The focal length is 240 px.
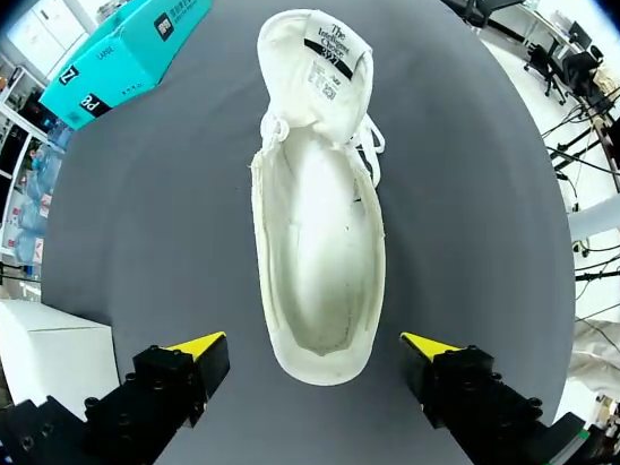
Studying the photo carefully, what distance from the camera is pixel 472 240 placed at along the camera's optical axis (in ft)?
0.700

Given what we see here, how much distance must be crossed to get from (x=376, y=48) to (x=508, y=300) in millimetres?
404

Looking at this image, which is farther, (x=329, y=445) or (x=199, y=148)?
(x=199, y=148)

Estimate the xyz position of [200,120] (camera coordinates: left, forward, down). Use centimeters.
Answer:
(14.5, 27.0, -15.1)

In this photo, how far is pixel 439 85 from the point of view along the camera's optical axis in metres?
0.266

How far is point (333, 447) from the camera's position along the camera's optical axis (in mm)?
172

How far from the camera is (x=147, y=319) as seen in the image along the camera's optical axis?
21.3 centimetres

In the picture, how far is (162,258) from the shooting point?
0.749 feet

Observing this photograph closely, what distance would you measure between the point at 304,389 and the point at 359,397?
0.175 ft

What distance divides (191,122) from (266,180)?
9.19 inches

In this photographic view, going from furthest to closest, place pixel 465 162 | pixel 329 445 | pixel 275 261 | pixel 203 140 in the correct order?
pixel 203 140 > pixel 465 162 > pixel 329 445 > pixel 275 261

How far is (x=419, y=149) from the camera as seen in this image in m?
0.240

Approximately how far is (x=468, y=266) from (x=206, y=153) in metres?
0.319

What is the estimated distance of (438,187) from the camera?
0.751 ft

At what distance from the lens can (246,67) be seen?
291mm

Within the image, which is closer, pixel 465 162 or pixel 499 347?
pixel 499 347

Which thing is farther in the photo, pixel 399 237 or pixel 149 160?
pixel 149 160

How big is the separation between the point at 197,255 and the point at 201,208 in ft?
0.164

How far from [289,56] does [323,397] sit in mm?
267

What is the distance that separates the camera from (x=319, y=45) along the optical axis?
3.74 inches

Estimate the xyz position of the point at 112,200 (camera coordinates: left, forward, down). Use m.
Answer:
(0.282, 0.253, -0.050)

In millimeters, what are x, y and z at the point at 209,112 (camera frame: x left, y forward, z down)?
(134, 272, -162)

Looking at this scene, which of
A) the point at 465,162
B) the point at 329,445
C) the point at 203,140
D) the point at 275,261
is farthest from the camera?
the point at 203,140
